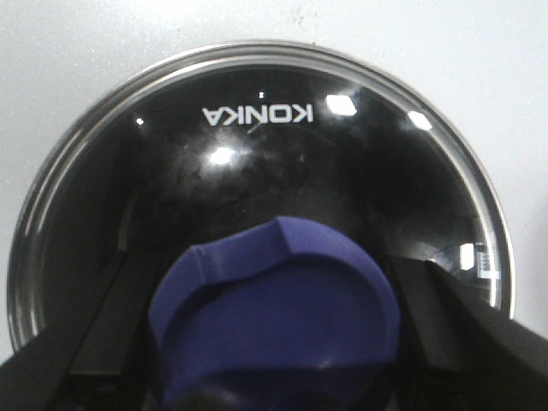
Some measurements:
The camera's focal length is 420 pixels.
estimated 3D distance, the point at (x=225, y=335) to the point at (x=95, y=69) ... 19.4 centimeters
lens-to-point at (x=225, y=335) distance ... 8.3 centimeters
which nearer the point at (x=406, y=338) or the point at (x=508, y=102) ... The point at (x=406, y=338)
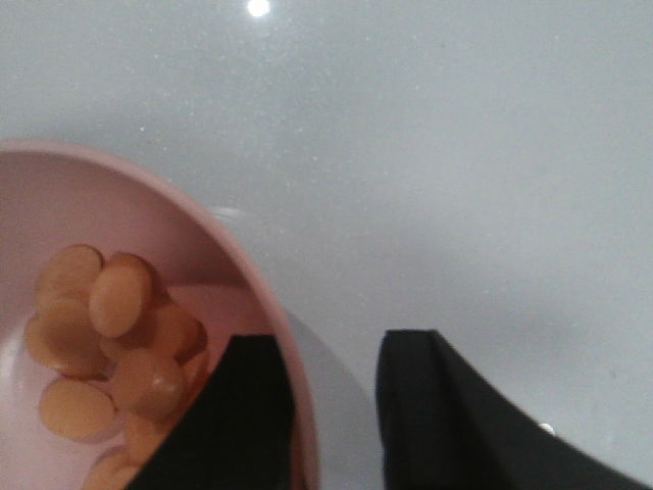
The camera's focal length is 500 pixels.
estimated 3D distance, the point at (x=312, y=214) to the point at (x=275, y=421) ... 8.7 centimeters
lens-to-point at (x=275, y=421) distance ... 8.8 centimeters
